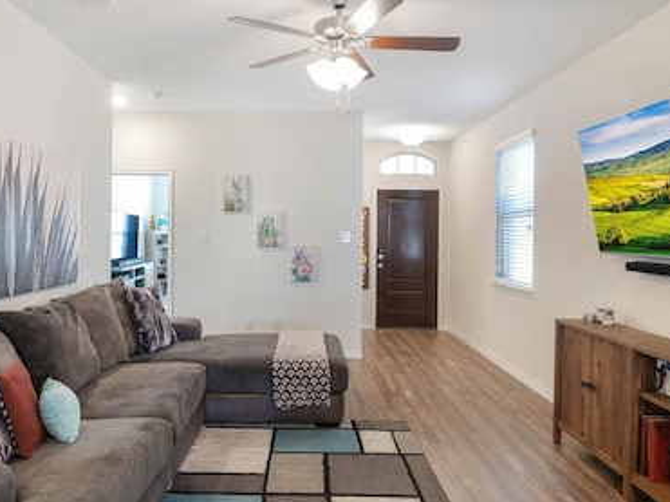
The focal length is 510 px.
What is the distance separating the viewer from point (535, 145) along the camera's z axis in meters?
4.67

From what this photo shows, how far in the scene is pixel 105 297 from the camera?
3396 mm

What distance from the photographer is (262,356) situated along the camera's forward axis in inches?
141

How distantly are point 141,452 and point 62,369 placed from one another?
0.77 meters

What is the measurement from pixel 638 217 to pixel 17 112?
3.62 m

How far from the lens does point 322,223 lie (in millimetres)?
5470

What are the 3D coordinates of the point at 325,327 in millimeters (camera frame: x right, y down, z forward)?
(-117, 821, 5520)

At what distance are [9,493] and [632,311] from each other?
3.39 m

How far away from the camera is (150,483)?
2.13m

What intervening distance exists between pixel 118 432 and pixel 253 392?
1476mm

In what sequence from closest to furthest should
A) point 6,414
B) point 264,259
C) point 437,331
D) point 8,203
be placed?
point 6,414, point 8,203, point 264,259, point 437,331

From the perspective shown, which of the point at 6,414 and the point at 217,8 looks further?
the point at 217,8

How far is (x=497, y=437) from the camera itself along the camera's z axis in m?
3.56

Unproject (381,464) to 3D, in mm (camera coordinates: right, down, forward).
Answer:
(263, 1251, 3053)

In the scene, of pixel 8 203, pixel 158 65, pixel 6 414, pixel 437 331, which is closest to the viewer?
pixel 6 414

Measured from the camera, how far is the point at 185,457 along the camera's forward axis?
9.80 feet

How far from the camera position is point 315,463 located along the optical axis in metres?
3.05

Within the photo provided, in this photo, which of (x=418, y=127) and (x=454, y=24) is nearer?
(x=454, y=24)

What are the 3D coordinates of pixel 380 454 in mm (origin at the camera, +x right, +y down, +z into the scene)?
(265, 1248, 3206)

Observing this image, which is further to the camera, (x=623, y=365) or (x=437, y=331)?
(x=437, y=331)

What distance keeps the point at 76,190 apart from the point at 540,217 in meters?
3.80

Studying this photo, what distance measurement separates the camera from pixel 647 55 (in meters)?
3.18

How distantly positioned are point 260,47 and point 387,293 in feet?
15.6
